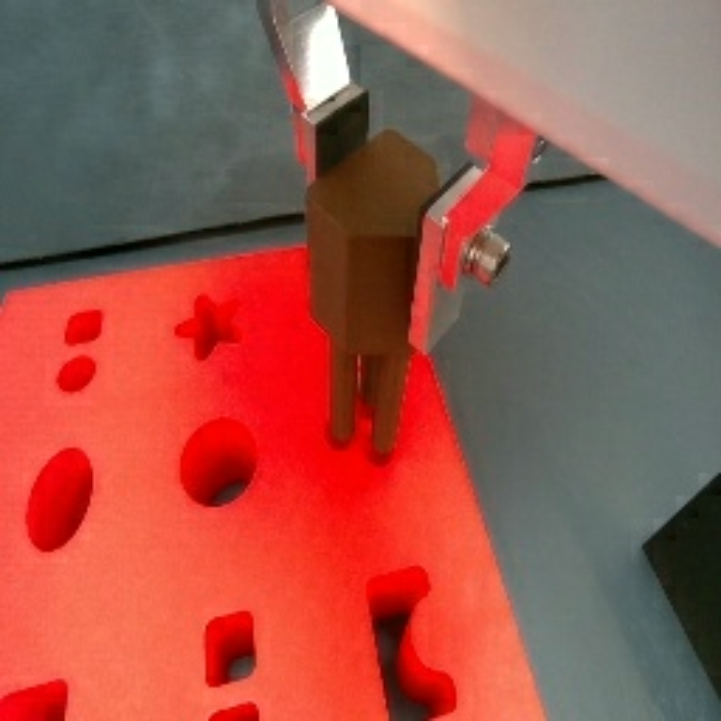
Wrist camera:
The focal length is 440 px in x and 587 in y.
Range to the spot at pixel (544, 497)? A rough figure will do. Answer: The depth is 26 centimetres.
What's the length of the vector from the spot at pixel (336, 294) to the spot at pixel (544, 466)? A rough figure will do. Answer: About 19 centimetres.
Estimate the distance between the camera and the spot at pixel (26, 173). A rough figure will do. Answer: The spot at pixel (26, 173) sits about 32 centimetres away.
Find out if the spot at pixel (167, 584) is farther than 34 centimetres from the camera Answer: Nope.
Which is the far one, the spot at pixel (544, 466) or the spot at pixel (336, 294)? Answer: The spot at pixel (544, 466) is further away.
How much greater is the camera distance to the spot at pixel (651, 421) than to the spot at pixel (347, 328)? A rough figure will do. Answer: 15 centimetres, approximately.
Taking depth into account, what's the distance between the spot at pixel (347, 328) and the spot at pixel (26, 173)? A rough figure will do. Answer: 31 centimetres
